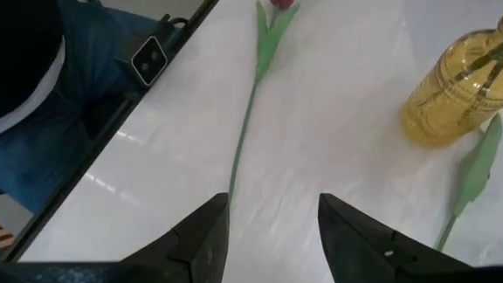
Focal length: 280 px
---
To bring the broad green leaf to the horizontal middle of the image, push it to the left.
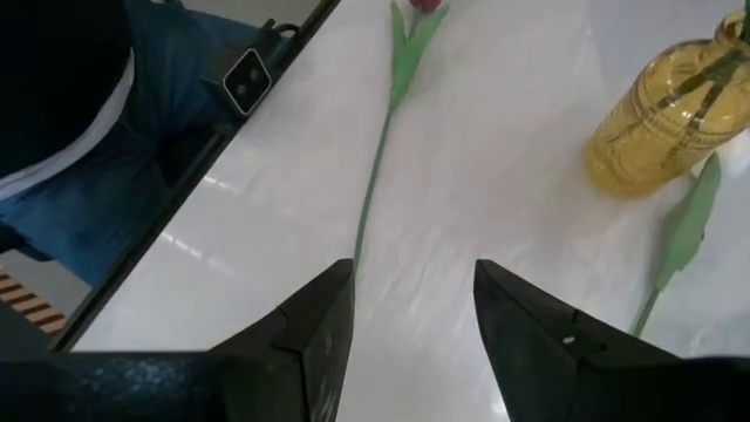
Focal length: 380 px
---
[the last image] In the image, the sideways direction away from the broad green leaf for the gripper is left.
